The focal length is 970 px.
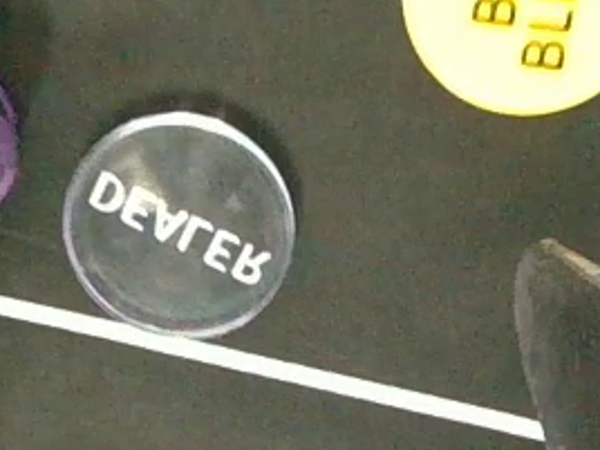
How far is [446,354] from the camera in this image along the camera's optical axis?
220mm

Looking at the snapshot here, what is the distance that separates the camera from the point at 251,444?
23.0 cm

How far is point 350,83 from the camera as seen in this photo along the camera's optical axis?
0.659 feet

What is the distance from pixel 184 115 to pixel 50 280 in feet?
0.166

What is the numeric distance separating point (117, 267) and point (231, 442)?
5.0 cm

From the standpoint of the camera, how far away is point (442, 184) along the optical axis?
20.7 cm

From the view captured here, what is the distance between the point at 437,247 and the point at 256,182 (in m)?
0.042

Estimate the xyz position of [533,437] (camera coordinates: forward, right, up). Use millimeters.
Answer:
(226, 52, -48)

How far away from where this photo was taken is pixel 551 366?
132mm

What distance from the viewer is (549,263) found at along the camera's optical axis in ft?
0.447

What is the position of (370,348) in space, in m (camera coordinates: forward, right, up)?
(0.220, 0.015, -0.027)

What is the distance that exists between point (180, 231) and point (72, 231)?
2.4 centimetres

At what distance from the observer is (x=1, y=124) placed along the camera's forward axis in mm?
199

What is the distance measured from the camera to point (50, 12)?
0.650 ft

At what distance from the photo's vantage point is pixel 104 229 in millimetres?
214

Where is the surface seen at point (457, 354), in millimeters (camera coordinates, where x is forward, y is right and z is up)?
(220, 35, -28)
